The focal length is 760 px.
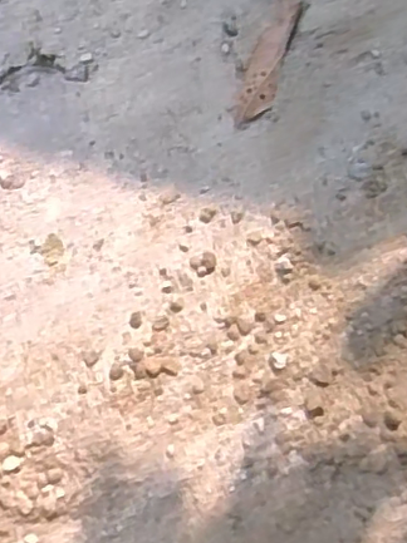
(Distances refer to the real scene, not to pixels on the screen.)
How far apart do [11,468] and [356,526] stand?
1.322 feet

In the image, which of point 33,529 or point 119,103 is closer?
point 33,529

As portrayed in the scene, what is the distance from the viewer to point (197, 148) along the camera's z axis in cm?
102.7

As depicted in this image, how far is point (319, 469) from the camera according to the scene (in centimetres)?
91.1

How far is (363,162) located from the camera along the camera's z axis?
0.992 meters

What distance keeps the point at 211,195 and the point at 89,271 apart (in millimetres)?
190

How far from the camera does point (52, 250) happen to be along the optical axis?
100.4 centimetres

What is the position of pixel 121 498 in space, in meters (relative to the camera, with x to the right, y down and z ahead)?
(-0.097, 0.264, 0.921)

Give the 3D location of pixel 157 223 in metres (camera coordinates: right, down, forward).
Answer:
(-0.061, -0.064, 1.001)

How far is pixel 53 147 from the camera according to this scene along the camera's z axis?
41.20 inches

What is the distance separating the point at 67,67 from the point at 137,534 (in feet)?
2.094

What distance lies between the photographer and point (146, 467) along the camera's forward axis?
3.024ft

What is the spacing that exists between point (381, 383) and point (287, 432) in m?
0.127

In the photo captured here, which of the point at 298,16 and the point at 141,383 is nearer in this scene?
the point at 141,383

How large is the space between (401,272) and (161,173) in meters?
0.338

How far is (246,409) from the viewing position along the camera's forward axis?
3.063ft

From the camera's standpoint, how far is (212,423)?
3.058 ft

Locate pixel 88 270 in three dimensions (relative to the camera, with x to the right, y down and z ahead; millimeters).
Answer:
(-150, -2, 988)

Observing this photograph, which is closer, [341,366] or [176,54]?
[341,366]

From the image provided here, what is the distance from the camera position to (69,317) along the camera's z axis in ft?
3.174

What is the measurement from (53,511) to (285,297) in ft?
1.233
